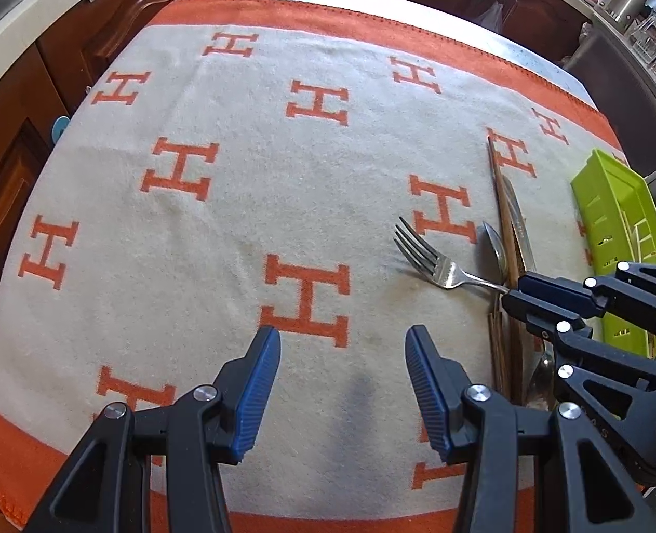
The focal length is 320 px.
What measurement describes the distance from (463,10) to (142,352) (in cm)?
112.9

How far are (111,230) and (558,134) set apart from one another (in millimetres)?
424

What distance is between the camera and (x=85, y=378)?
129mm

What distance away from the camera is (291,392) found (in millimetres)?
149

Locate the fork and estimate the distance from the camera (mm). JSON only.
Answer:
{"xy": [430, 262], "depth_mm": 183}

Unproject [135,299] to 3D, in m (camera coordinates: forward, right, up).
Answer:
(0.150, -0.104, -0.019)

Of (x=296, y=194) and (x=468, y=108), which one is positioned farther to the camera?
(x=468, y=108)

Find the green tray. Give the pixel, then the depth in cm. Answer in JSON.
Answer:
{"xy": [617, 209], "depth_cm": 18.0}

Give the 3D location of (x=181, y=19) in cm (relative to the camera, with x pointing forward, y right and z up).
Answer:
(23.9, -16.4, 26.0)

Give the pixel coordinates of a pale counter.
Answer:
(14,23)

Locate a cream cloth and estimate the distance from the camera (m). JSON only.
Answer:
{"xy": [248, 177], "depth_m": 0.185}

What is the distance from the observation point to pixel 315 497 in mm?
130

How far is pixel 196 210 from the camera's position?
172 millimetres

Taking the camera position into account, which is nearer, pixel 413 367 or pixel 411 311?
pixel 413 367

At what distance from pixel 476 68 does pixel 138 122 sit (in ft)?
1.12

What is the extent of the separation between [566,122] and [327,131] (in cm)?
31.7

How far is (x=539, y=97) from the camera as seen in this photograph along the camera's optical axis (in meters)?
0.29

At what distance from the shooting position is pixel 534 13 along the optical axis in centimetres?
61.4

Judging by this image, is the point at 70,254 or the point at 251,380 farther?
the point at 70,254

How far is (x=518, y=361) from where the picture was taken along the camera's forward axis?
16.6 centimetres

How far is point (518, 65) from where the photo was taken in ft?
1.00
